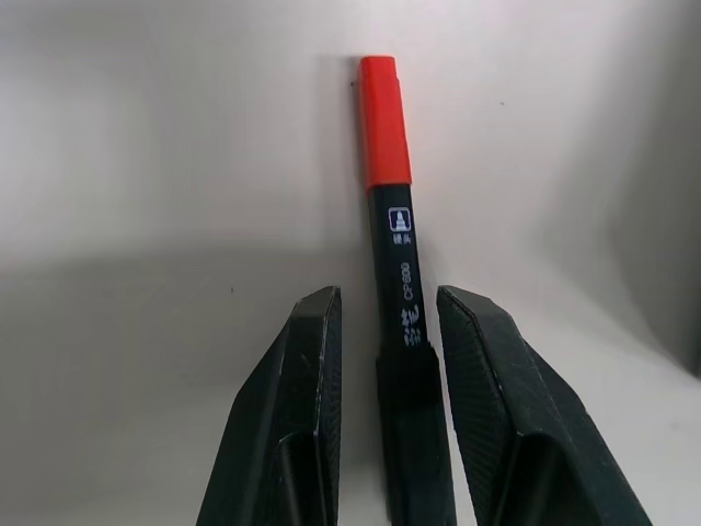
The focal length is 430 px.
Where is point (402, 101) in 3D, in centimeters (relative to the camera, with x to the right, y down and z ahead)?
(1.3, -4.1, 11.1)

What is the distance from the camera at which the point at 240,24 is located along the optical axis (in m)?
0.11

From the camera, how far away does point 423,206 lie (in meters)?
0.11

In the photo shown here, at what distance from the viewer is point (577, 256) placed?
4.44 inches

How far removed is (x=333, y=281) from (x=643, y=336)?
8.3 centimetres

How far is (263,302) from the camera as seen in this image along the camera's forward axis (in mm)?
101

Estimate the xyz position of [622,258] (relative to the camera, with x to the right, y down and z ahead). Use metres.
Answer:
(0.072, -0.002, 0.115)

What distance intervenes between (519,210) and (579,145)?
27mm

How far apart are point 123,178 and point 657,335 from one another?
140 mm

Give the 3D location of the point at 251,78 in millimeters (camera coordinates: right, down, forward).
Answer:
(-24, -45, 105)

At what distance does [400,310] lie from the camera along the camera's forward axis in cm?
9.5

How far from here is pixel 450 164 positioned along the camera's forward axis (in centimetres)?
11.1

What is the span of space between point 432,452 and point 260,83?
9.4 centimetres

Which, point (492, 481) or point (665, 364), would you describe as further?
point (665, 364)

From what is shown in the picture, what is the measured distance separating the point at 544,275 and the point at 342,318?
53 mm

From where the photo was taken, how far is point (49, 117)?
0.10 m

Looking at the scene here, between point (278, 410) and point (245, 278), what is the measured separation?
0.145 ft

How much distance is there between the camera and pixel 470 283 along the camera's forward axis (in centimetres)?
10.9

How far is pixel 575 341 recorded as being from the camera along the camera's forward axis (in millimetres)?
111

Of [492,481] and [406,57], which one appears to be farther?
[406,57]
